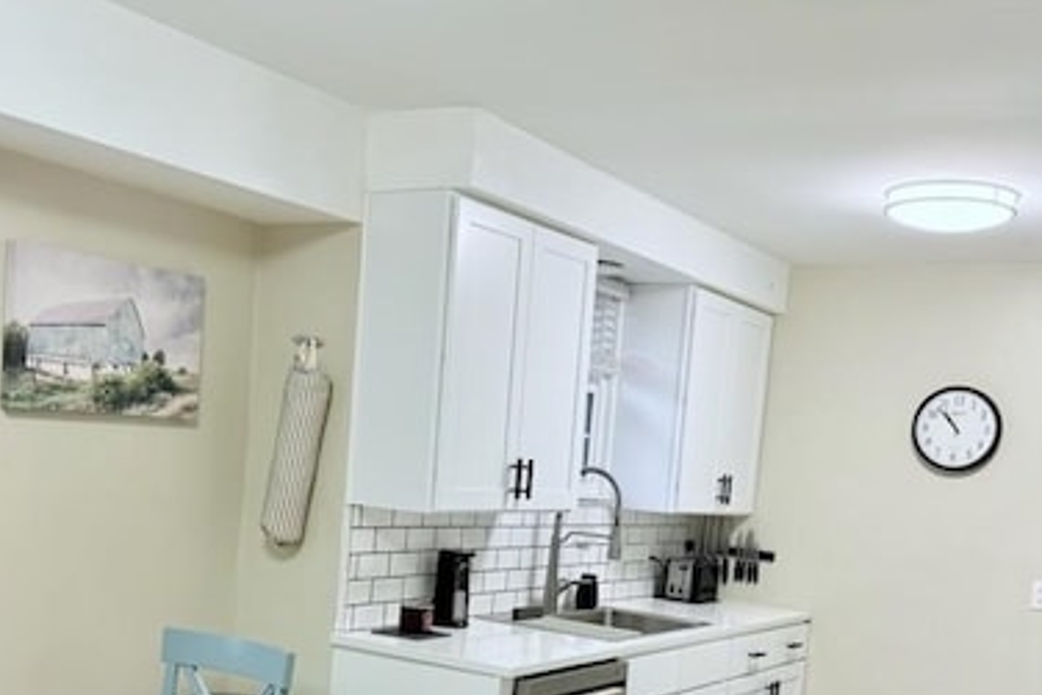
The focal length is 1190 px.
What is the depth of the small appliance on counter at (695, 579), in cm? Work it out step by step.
Endpoints: (663, 579), (719, 579)
Real size: about 24.1 cm
Size in pixels = 719 - 663 = 56 px
Distance from the camera = focal length * real size / size in pixels = 1190 * 24.1 / 56 = 512.1 cm
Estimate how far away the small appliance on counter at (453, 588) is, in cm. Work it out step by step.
Endpoints: (456, 548), (448, 628)
Real size: about 25.9 cm
Size in pixels = sqrt((456 - 448)^2 + (628 - 548)^2) = 80 px
Distance from the camera = focal length * real size / size in pixels = 1190 * 25.9 / 80 = 385.3 cm
